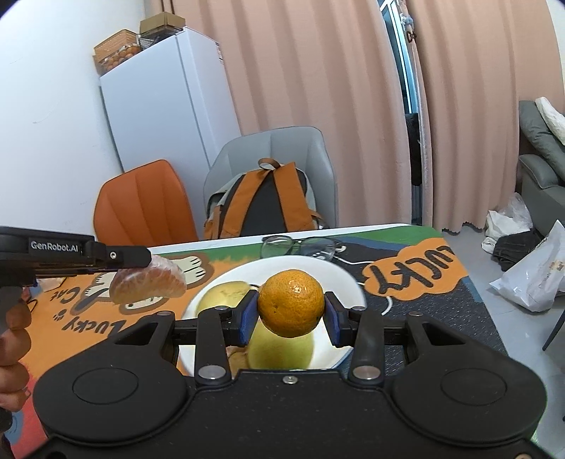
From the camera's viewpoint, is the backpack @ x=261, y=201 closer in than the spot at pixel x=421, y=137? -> Yes.
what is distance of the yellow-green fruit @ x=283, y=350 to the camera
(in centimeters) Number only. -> 19.6
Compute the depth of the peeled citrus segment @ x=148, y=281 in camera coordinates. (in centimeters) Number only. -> 19.3
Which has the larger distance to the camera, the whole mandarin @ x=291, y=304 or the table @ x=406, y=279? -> table
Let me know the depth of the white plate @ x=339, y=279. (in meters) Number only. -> 0.297
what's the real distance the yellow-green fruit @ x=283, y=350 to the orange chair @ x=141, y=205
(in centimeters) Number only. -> 110.2
